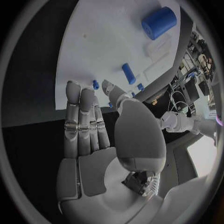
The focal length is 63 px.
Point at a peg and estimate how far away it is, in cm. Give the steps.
Position in the image: (128, 72)
Endpoints: (124, 64), (133, 83)
Apparent size = √((133 - 124)² + (83 - 64)²) = 21 px
Physical size ≈ 4.0 cm
Distance from the camera = focal length × physical size / apparent size = 63 × 4.0 / 21 = 12.0 cm
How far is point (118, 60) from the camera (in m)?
0.116
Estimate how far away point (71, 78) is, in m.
0.100
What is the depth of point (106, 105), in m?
0.309
